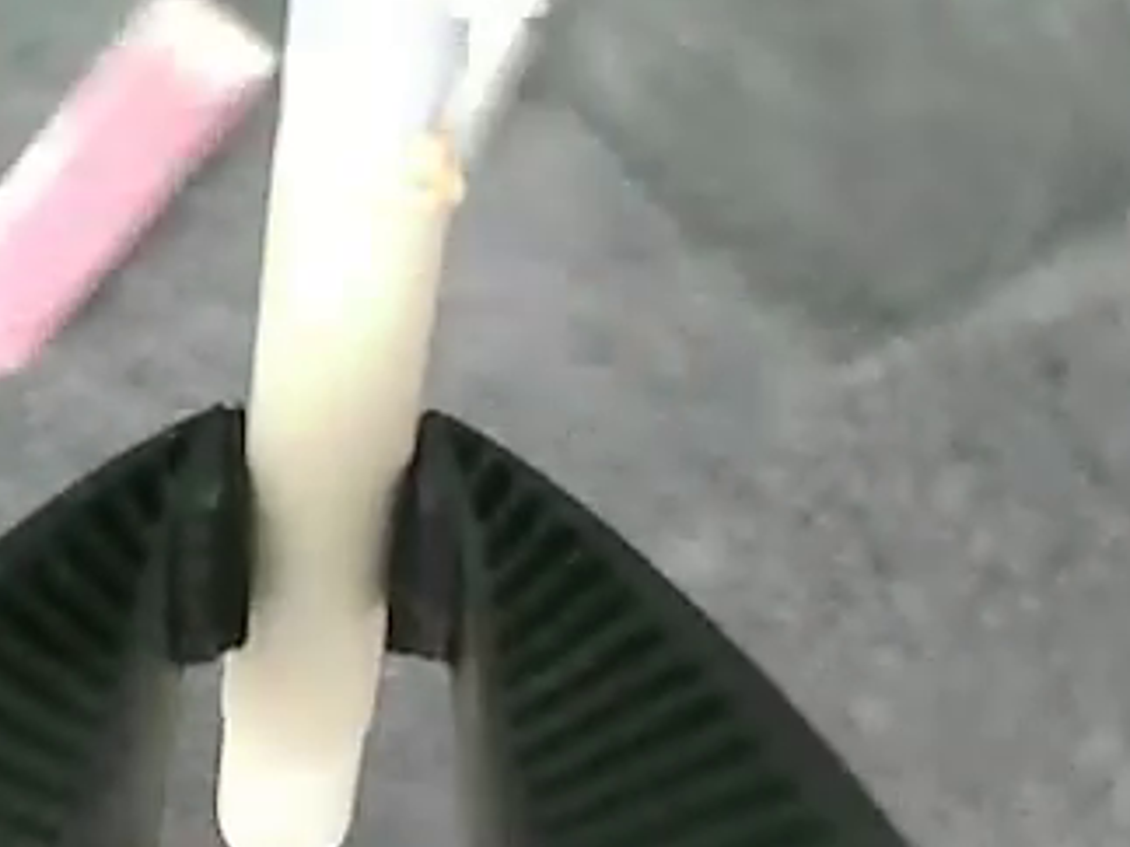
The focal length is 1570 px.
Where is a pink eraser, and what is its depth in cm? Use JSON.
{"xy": [183, 64], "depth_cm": 20.8}
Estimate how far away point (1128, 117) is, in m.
0.230
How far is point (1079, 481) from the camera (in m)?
0.245
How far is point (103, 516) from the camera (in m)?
0.116
